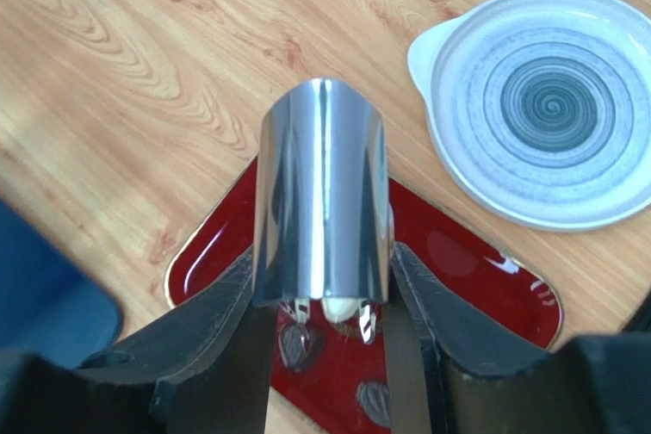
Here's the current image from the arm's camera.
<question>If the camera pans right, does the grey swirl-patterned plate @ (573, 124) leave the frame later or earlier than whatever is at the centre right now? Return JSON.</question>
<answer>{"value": "later"}</answer>
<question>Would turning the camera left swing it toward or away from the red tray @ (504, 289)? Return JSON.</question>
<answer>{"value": "away from"}</answer>
